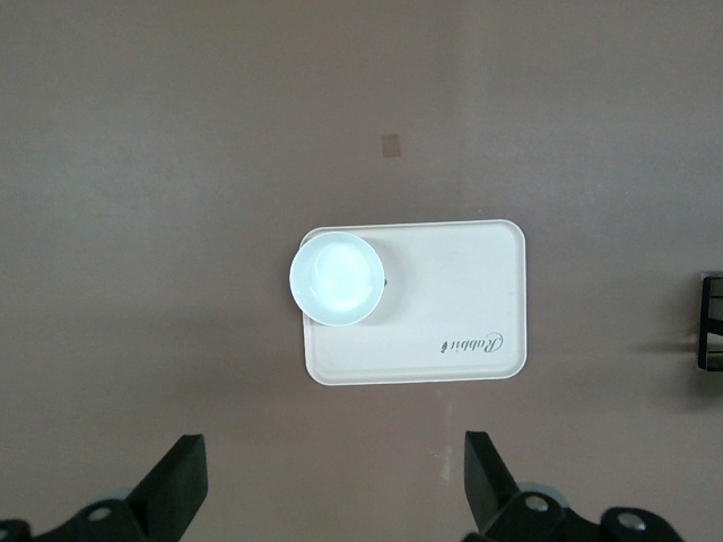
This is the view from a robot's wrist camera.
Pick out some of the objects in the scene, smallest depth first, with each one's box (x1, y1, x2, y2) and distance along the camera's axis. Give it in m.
white bowl: [289, 231, 385, 326], 0.585 m
white rectangular tray: [303, 220, 526, 385], 0.603 m

